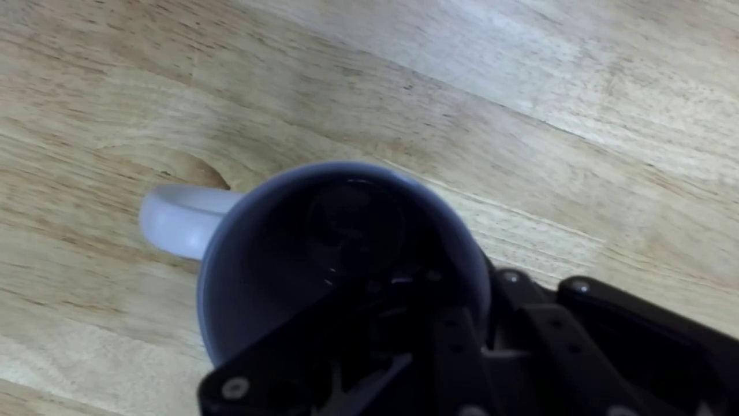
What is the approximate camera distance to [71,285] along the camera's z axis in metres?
0.250

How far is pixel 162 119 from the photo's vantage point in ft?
0.774

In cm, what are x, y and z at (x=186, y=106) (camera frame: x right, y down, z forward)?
(-10.3, -5.8, 23.5)

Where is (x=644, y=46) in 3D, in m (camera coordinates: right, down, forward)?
(0.153, -0.092, 0.238)

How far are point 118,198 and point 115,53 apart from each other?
0.080 meters

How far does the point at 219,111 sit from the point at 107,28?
0.235 ft

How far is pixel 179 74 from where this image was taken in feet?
0.763

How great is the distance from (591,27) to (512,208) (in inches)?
4.30

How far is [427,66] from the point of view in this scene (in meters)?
0.236

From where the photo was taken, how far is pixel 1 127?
9.21 inches

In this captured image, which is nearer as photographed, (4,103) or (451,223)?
(451,223)

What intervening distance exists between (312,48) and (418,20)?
60 millimetres

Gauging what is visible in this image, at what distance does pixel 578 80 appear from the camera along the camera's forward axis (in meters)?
0.240

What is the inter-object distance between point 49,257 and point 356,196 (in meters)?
0.182

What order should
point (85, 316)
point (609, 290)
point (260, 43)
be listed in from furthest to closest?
point (85, 316) > point (260, 43) > point (609, 290)

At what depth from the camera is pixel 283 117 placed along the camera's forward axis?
0.781 feet

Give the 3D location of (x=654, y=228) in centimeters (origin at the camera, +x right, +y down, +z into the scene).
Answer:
(17.0, 1.1, 25.5)

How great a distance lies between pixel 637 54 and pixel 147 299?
316 millimetres

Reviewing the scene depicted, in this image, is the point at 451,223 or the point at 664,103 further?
the point at 664,103

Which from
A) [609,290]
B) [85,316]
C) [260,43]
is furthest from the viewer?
[85,316]

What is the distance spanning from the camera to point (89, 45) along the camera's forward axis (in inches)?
9.01

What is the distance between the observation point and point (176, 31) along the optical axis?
0.229 metres

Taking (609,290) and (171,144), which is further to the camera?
(171,144)
